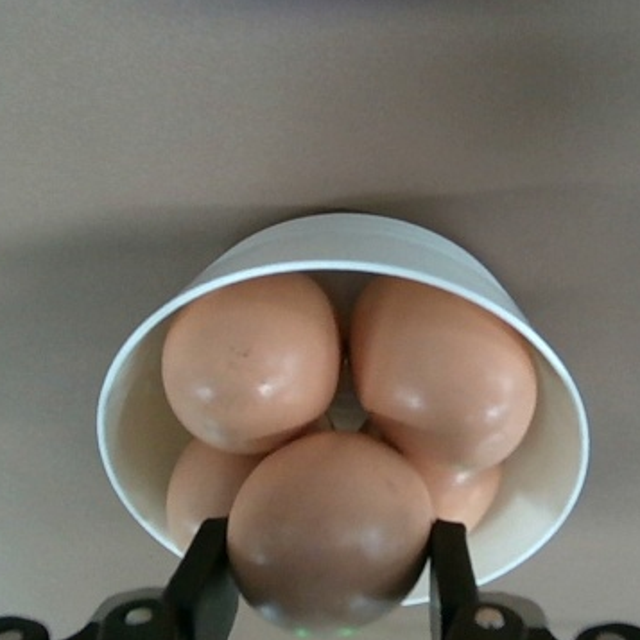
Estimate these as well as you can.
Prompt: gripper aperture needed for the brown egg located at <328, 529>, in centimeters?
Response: 4.2cm

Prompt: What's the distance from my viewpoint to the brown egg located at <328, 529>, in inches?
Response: 5.4in

